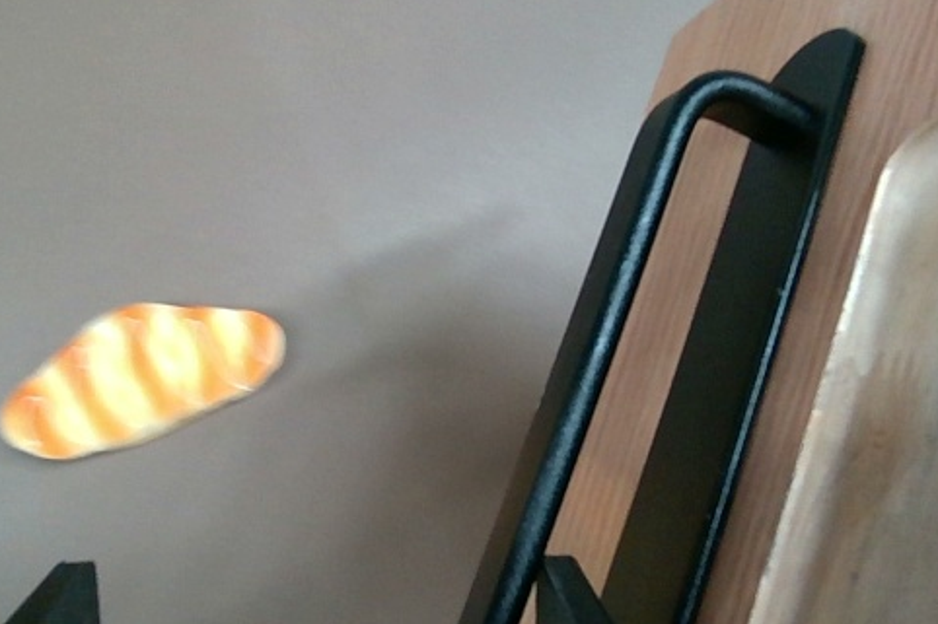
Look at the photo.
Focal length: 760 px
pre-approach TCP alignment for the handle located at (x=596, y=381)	0.057 m to the right / 0.038 m up
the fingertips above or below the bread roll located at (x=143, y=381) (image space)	Below
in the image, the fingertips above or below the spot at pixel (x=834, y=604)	Above
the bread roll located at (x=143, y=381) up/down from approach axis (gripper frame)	0.026 m down
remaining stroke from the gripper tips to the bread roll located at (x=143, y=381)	0.209 m
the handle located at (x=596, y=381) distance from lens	0.146 m
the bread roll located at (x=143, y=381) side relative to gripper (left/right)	Left
